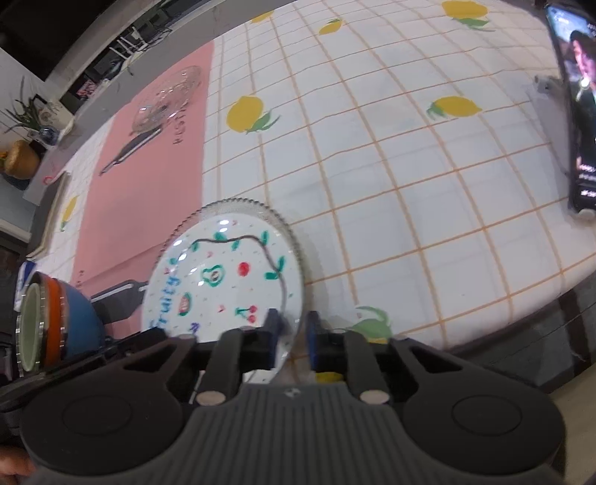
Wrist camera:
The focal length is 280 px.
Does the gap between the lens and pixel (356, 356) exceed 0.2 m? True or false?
False
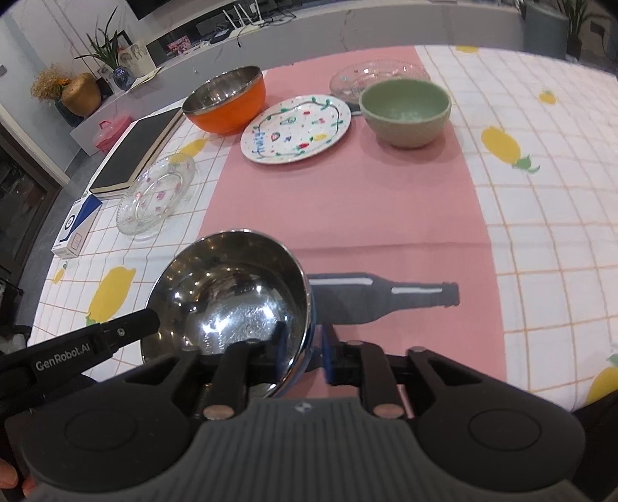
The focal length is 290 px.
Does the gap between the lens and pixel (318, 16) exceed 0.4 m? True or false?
True
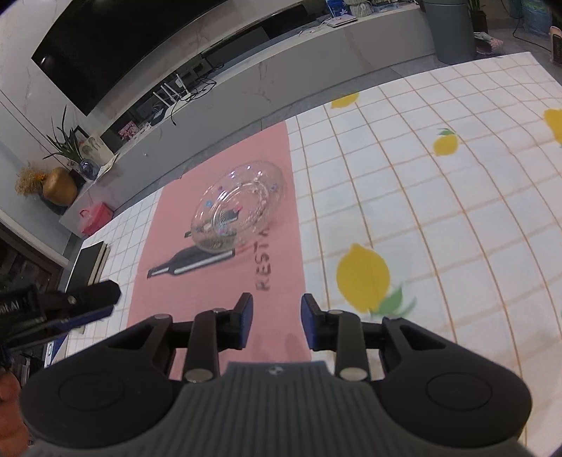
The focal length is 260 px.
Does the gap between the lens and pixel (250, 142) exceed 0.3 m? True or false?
True
